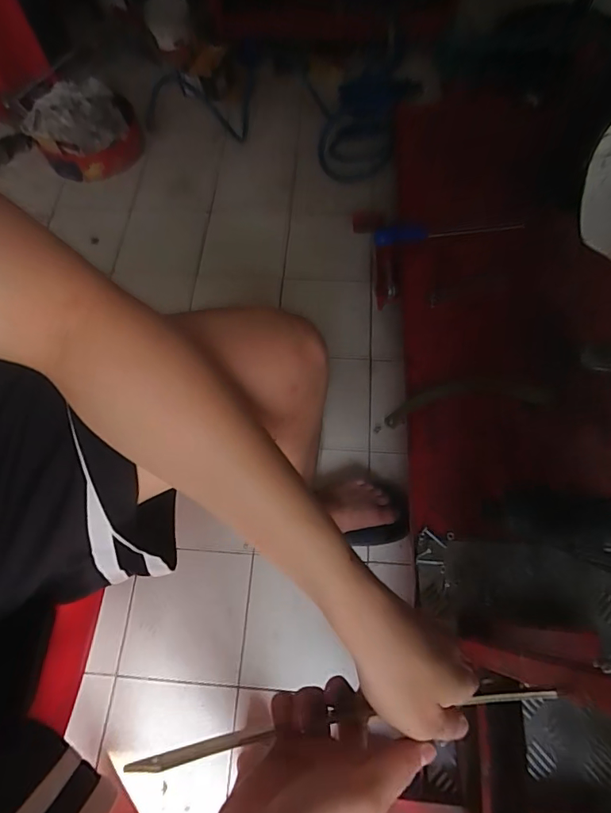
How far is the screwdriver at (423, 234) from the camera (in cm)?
76.8
